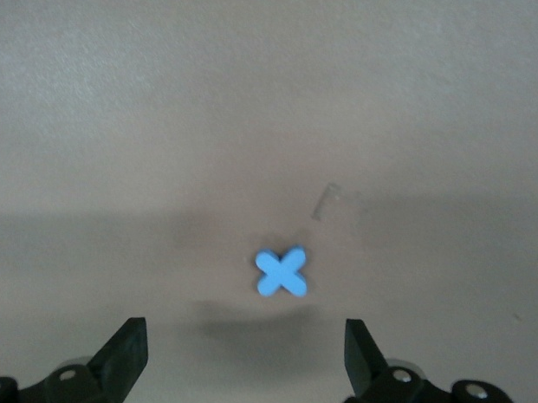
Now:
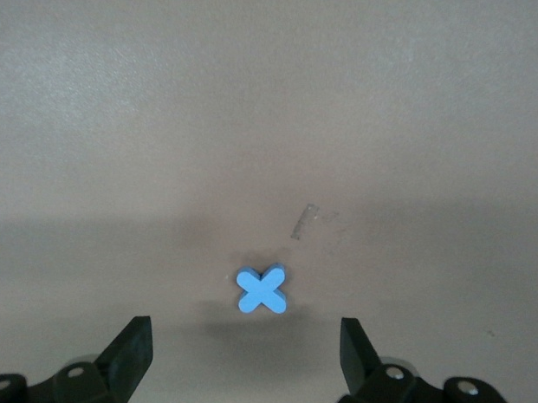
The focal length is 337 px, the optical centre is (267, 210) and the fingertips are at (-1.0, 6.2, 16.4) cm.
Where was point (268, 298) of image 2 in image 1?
[288, 280]
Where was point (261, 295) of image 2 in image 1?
[281, 278]
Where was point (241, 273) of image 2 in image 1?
[260, 255]
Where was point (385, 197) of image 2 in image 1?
[409, 176]
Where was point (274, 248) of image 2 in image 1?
[294, 229]
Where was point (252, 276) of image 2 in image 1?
[272, 258]
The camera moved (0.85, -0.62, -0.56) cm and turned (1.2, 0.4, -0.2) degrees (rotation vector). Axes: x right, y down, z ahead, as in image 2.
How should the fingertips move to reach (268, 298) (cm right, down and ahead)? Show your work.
In image 1: (288, 280)
Lens distortion: small
Corrected for the turn = (288, 280) rotated by (-1.2, -0.4, 0.2) degrees = (285, 287)
Parallax in x = 285 - 268 = 17 px
Pixels from centre = 285 - 267 = 18 px
Depth = (focal length × move right - pixels from centre × move ahead) / parallax = (337 × 0.85 - 18 × (-0.56)) / 17 = (286.45 - (-10.08)) / 17 = 296.53 / 17 = 17.4 cm
Right of the camera = (x - centre x) × depth / focal length = (268 - 267) × 17.4 / 337 = 0.1 cm
Down from the camera = (y - centre y) × depth / focal length = (298 - 210) × 17.4 / 337 = 4.5 cm
From the fingertips = (right, down, depth) - fingertips = (0.1, 4.5, 17.4) - (-1.0, 6.2, 16.4) = (1.1, -1.7, 1.0) cm
Would the fingertips close on that exact spot? maybe
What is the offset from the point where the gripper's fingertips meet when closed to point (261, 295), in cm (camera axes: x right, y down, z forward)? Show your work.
In image 1: (281, 278)
Lens distortion: small
Corrected for the turn = (281, 278) rotated by (-1.2, -0.4, 0.2) degrees = (278, 285)
Parallax in x = 278 - 261 = 17 px
Pixels from centre = 278 - 267 = 11 px
Depth = (focal length × move right - pixels from centre × move ahead) / parallax = (337 × 0.85 - 11 × (-0.56)) / 17 = (286.45 - (-6.16)) / 17 = 292.61 / 17 = 17.2 cm
Right of the camera = (x - centre x) × depth / focal length = (261 - 267) × 17.2 / 337 = -0.3 cm
Down from the camera = (y - centre y) × depth / focal length = (295 - 210) × 17.2 / 337 = 4.3 cm
From the fingertips = (right, down, depth) - fingertips = (-0.3, 4.3, 17.2) - (-1.0, 6.2, 16.4) = (0.7, -1.9, 0.8) cm
Would the fingertips close on that exact spot? maybe
